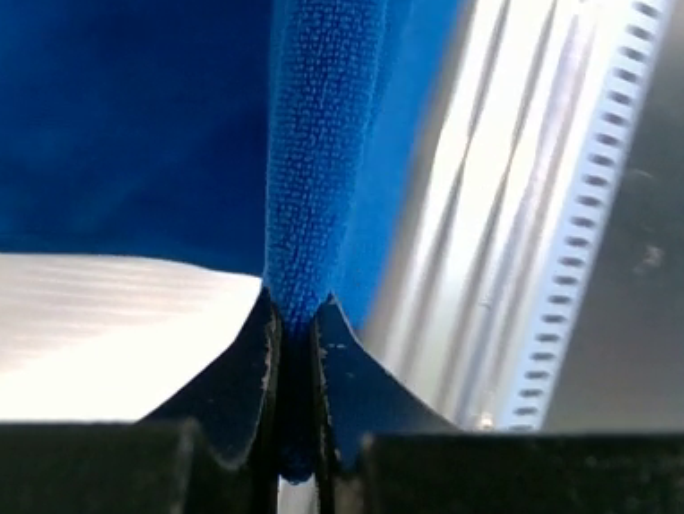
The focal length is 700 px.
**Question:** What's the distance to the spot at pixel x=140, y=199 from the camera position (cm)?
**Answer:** Estimated at 23.0 cm.

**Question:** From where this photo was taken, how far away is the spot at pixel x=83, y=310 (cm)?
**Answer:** The spot at pixel x=83, y=310 sits about 23.6 cm away.

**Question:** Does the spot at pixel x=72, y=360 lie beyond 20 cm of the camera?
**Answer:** yes

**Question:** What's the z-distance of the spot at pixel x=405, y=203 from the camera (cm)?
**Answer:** The camera is 30.8 cm from the spot at pixel x=405, y=203.

